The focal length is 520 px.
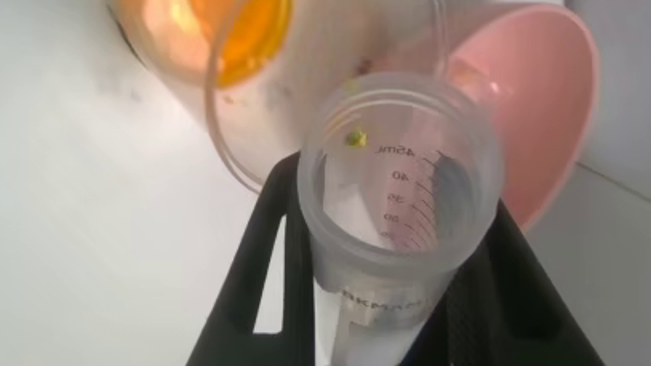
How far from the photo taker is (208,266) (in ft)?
0.96

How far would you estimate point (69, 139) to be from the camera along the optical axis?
218mm

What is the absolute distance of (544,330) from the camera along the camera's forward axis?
8.1 centimetres

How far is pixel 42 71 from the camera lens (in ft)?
0.66

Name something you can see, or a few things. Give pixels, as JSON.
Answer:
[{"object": "clear graduated test tube", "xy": [403, 206]}]

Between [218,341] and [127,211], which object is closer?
[218,341]

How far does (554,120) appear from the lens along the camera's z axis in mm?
306

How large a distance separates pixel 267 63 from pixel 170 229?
0.10 meters

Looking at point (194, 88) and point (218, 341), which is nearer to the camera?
point (218, 341)

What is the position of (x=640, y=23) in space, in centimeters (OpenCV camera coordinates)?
(19.3, -9.8, 31.6)

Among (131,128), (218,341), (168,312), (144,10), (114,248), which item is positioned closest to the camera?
(218,341)

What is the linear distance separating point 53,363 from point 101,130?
13.1cm

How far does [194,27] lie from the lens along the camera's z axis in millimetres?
222

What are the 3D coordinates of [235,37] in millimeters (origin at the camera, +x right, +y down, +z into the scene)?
(-40, -65, 234)

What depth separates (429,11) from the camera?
0.28m

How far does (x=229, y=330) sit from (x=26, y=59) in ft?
0.54

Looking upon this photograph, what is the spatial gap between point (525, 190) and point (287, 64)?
0.547 ft

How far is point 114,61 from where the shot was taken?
0.701 ft
